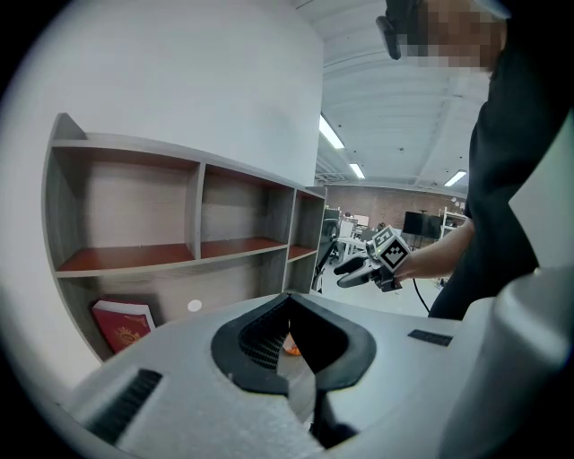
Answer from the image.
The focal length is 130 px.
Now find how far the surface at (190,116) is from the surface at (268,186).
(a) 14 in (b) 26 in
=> a
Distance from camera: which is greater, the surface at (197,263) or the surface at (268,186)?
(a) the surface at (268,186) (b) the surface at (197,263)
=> a
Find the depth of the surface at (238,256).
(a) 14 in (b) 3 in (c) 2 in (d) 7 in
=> a
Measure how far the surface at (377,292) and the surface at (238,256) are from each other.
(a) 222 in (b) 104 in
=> b
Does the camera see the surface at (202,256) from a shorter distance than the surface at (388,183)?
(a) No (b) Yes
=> b
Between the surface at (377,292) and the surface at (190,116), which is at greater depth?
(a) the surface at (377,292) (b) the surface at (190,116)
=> a
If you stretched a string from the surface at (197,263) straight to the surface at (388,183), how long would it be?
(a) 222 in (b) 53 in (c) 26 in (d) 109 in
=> a
